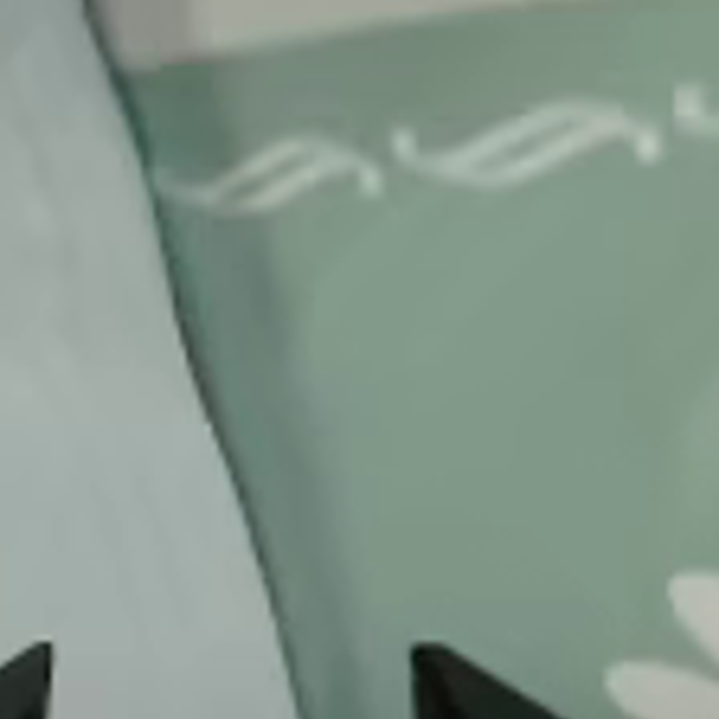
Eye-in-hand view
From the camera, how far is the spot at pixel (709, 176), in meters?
0.196
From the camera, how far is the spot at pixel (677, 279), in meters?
0.204
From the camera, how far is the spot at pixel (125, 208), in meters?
0.220
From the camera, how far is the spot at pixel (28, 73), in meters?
0.213
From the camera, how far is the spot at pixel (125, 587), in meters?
0.260
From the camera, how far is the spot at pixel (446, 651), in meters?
0.194
